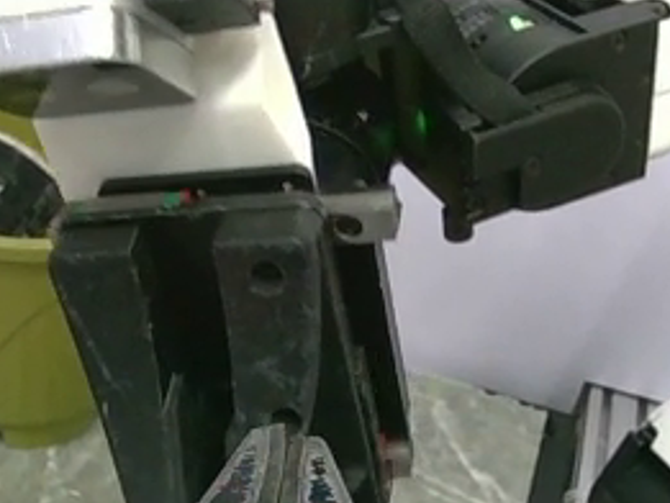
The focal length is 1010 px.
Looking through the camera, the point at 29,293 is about 58.5 centimeters away.
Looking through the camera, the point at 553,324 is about 84.3 centimeters away.
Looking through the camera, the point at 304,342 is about 21.1 centimeters away.
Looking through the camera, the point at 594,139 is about 30.6 centimeters away.
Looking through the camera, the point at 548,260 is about 82.1 centimeters away.
